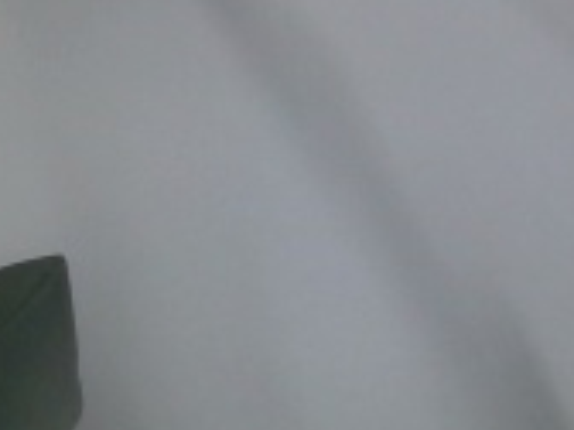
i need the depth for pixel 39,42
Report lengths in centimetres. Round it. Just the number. 22
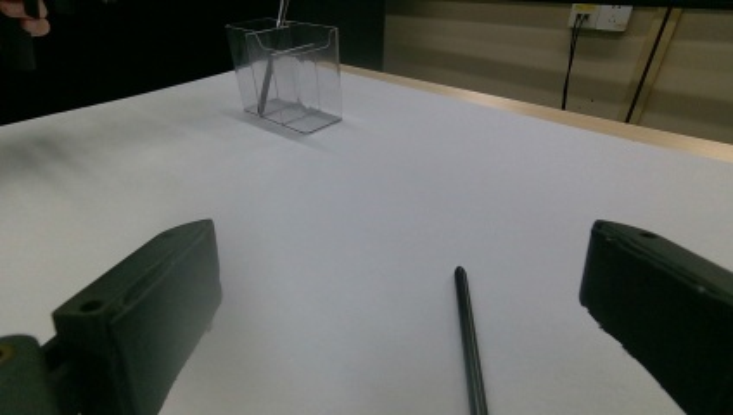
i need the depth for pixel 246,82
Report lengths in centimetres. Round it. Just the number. 44
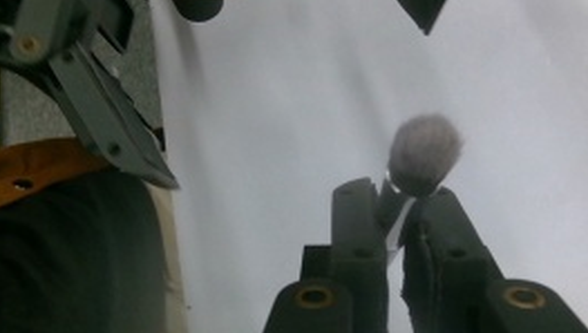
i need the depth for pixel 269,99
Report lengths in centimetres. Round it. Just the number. 29
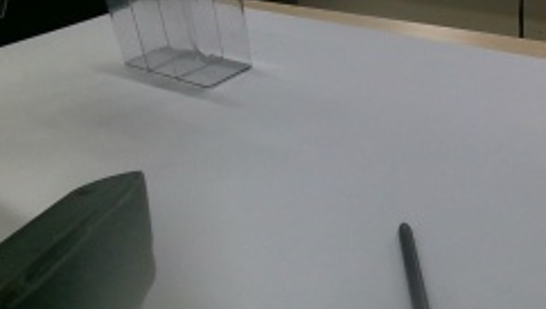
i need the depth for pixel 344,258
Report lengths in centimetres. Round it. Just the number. 24
